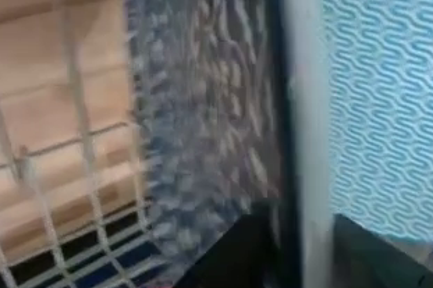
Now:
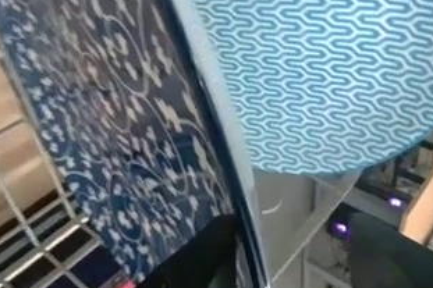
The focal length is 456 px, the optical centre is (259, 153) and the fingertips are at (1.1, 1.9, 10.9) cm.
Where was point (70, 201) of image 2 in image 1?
[146, 212]
